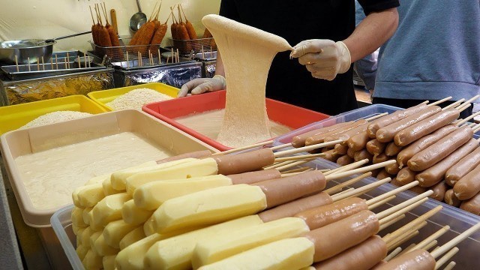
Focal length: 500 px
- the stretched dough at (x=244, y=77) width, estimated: 15 centimetres
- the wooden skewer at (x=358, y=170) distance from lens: 73 centimetres
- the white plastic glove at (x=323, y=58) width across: 9 centimetres
